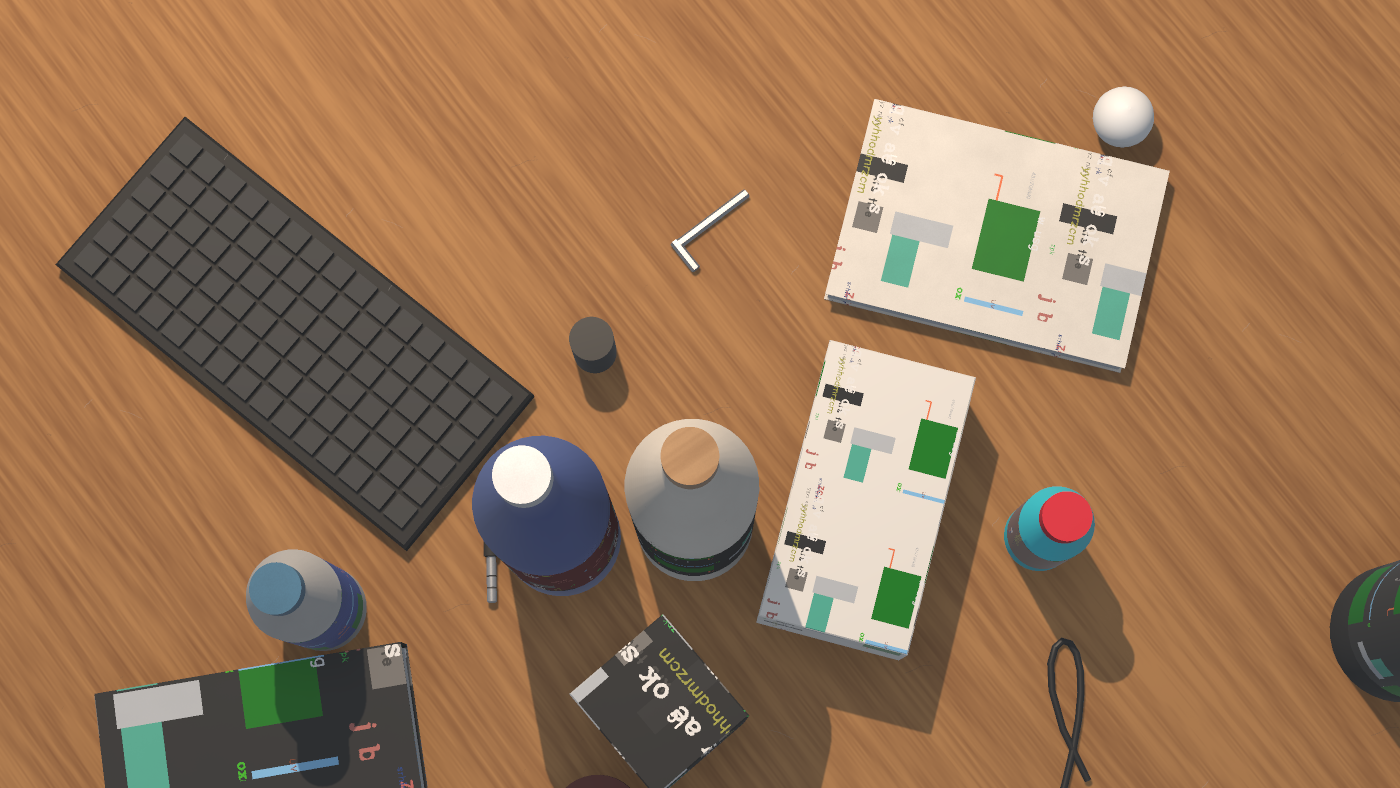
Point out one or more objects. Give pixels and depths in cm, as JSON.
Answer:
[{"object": "box", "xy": [866, 501], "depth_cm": 131.2}, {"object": "bottle", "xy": [692, 498], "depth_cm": 112.8}]

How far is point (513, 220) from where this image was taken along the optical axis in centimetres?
141.2

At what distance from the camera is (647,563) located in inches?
54.03

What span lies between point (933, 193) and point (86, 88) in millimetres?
573

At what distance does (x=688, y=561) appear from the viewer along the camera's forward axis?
123.8cm

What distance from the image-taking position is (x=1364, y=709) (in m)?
1.354

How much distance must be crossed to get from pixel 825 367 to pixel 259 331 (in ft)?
1.216

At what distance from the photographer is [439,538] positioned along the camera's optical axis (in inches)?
54.16

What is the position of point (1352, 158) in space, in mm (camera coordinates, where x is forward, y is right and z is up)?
(1417, 436, 157)

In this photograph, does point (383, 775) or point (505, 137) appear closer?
point (383, 775)

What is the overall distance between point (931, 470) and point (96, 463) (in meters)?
0.542

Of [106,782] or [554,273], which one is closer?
[106,782]

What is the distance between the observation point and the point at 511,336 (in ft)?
4.589

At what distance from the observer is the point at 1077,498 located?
126.5 centimetres

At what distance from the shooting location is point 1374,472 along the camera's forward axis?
1.380 meters

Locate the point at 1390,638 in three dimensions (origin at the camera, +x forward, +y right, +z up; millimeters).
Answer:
(1244, 405, -143)

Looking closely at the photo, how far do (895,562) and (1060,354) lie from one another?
194 millimetres

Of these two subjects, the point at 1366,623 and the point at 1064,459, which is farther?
the point at 1064,459
